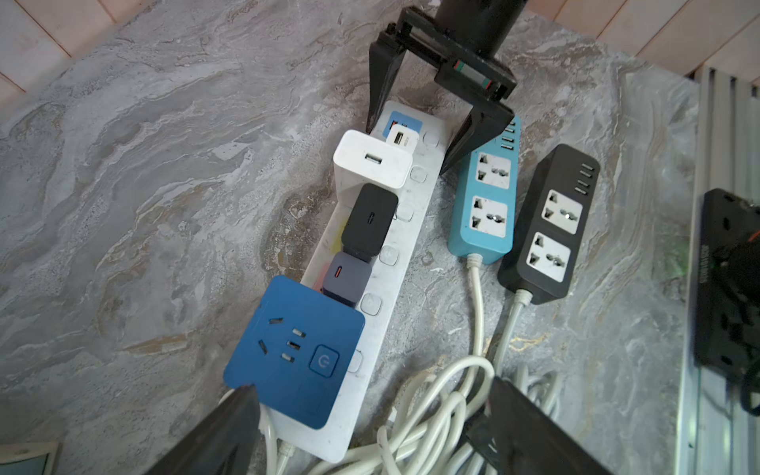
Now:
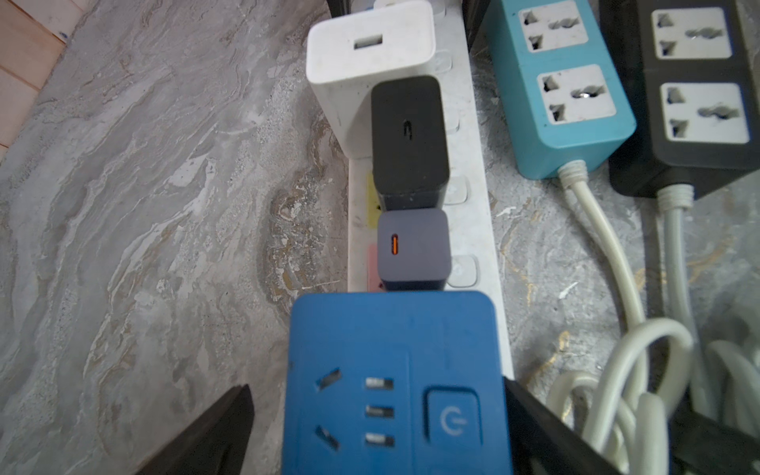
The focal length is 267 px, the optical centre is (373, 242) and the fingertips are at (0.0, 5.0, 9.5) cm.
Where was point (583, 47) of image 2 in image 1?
[504, 191]
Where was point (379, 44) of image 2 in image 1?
[378, 163]
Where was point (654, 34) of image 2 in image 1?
[545, 202]
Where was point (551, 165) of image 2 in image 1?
[464, 251]
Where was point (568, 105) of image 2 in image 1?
[482, 220]
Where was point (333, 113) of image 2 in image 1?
[339, 179]
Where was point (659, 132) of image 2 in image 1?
[523, 257]
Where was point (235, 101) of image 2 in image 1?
[283, 114]
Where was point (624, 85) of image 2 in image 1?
[518, 222]
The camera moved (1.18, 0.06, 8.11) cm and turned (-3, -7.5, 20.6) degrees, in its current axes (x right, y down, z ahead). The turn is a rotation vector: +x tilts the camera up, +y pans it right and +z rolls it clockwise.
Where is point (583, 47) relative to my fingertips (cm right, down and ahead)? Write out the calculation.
Match in image 1: (504, 191)
Lens distortion: small, but non-square pixels can throw off triangulation
Depth ≈ 15.7 cm
Right of the camera ≈ 12.4 cm
Down from the camera ≈ -10.8 cm
From the fingertips = (right, down, depth) − fingertips = (12.4, -10.8, 15.7) − (0.0, 5.0, 9.5) = (12.4, -15.8, 6.2) cm
If I closed now, would that point be between the fingertips? no
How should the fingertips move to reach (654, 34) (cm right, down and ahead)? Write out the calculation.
Match in image 1: (545, 202)
Lens distortion: small
Corrected for the turn = (545, 202) rotated by (3, 7.5, -20.6) degrees = (570, 112)
Shift in x = 570 − 654 = -84 px
Pixels from centre = 570 − 373 = 197 px
Depth = (focal length × move right − pixels from centre × move ahead) / shift = (267 × 1.18 − 197 × 8.11) / (-84) = (315.06 − 1597.67) / (-84) = -1282.61 / (-84) = 15.3 cm
Right of the camera ≈ 16.2 cm
Down from the camera ≈ -11.2 cm
From the fingertips = (right, down, depth) − fingertips = (16.2, -11.2, 15.3) − (0.0, 5.0, 9.5) = (16.2, -16.2, 5.8) cm
If I closed now, would that point be between the fingertips? no
